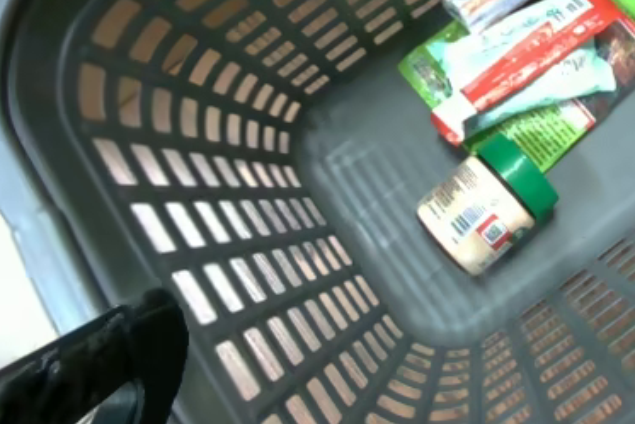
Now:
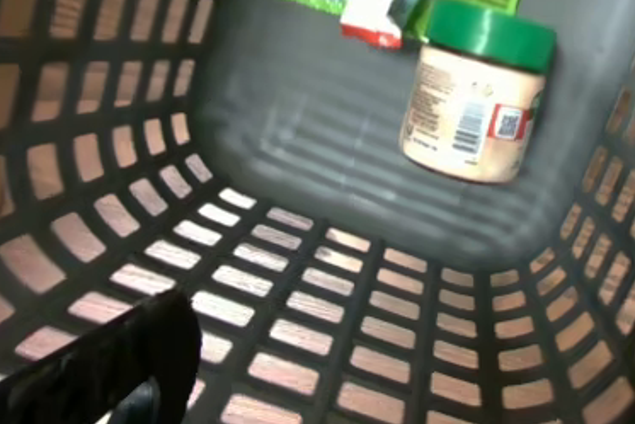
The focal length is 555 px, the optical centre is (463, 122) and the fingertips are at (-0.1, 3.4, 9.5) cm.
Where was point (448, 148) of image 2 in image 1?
[447, 223]
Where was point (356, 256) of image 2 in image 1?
[337, 262]
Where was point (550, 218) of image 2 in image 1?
[481, 330]
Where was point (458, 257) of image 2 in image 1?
[401, 317]
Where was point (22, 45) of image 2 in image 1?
out of view
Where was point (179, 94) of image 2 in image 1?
[307, 92]
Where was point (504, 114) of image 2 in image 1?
[494, 224]
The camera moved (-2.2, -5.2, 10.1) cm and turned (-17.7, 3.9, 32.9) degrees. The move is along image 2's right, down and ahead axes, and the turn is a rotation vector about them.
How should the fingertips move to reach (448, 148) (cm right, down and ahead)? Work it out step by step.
Match in image 1: (447, 223)
Lens distortion: small
Without the rotation = (447, 223) rotated by (17.7, -3.9, -32.9) degrees = (420, 63)
Parallax in y = 63 - 148 = -85 px
Pixels from centre = 63 - 122 = -59 px
Depth = (focal length * move down - pixels from centre * move ahead) / parallax = (555 * (-5.2) - (-59) * 10.1) / (-85) = (-2886 - (-595.9)) / (-85) = -2290.1 / (-85) = 26.9 cm
Right of the camera = (x - centre x) * depth / focal length = (448 - 463) * 26.9 / 555 = -0.7 cm
Down from the camera = (y - centre y) * depth / focal length = (148 - 122) * 26.9 / 555 = 1.3 cm
Offset = (right, down, depth) - fingertips = (-0.7, 1.3, 26.9) - (-0.1, 3.4, 9.5) = (-0.6, -2.1, 17.4) cm
Would closing now pinch that exact spot? no
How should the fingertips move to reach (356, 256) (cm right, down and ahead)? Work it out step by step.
Match in image 1: (337, 262)
Lens distortion: small
Without the rotation = (337, 262) rotated by (17.7, -3.9, -32.9) degrees = (352, 152)
Parallax in y = 152 - 256 = -104 px
Pixels from centre = 152 - 122 = 30 px
Depth = (focal length * move down - pixels from centre * move ahead) / parallax = (555 * (-5.2) - 30 * 10.1) / (-104) = (-2886 - 303) / (-104) = -3189 / (-104) = 30.7 cm
Right of the camera = (x - centre x) * depth / focal length = (356 - 463) * 30.7 / 555 = -5.9 cm
Down from the camera = (y - centre y) * depth / focal length = (256 - 122) * 30.7 / 555 = 7.4 cm
Offset = (right, down, depth) - fingertips = (-5.9, 7.4, 30.7) - (-0.1, 3.4, 9.5) = (-5.8, 4.0, 21.2) cm
Would closing now pinch that exact spot? no
